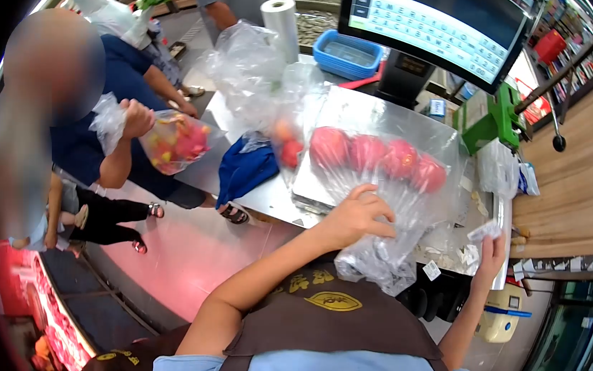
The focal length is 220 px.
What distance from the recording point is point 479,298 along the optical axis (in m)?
0.228

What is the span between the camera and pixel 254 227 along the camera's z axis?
139.2 centimetres

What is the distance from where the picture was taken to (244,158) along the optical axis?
2.011 feet

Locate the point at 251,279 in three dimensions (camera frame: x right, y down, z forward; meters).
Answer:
(-0.071, 0.143, 0.311)

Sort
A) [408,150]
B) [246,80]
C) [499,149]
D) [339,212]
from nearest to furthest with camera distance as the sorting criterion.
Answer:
[339,212], [408,150], [246,80], [499,149]

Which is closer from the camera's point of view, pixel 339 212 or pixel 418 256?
pixel 339 212

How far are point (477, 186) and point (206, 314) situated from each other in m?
0.800

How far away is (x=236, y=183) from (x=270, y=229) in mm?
848

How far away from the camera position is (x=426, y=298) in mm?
838

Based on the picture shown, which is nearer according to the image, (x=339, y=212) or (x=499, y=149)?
(x=339, y=212)

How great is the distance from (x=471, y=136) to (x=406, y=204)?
0.373 m

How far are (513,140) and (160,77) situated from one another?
1.058 meters

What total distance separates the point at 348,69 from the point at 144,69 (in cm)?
68.2

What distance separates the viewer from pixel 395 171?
36.0 cm

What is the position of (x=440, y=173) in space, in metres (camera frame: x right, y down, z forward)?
(0.278, -0.025, 0.360)

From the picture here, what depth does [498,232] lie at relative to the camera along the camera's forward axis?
22.6 centimetres

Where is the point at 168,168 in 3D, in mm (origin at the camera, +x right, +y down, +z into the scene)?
(-342, -45, 512)

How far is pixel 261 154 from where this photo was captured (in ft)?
1.963

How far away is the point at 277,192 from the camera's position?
23.73 inches

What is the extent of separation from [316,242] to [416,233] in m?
0.173

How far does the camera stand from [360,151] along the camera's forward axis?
1.226 feet

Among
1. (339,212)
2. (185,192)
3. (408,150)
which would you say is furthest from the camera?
(185,192)
